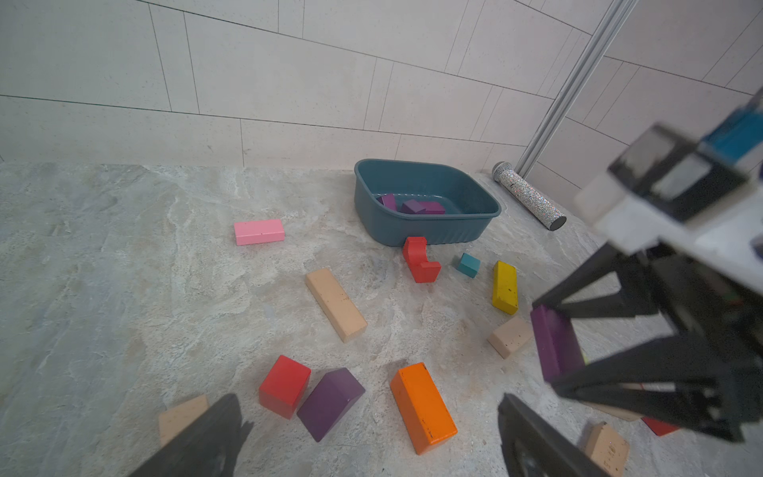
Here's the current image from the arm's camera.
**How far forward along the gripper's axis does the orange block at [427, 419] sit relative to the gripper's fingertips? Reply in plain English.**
Close to 7.3 cm.

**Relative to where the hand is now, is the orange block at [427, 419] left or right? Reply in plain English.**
Pretty sure it's right.

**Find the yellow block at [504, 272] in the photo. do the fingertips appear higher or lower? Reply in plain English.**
In the photo, the fingertips appear lower than the yellow block at [504, 272].

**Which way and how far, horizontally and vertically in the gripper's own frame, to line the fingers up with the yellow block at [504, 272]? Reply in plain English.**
Go 19.9 cm right and 13.1 cm down.

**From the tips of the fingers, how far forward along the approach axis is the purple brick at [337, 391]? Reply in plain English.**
The purple brick at [337, 391] is 8.1 cm ahead.

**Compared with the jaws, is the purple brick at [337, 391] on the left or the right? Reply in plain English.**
Left, judging by the image.

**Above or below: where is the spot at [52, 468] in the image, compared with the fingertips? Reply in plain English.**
The spot at [52, 468] appears below the fingertips in the image.

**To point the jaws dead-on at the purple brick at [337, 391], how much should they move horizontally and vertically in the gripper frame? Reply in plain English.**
Shift 2.9 cm left and 11.0 cm down.

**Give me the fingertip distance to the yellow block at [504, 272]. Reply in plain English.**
approx 36.9 cm

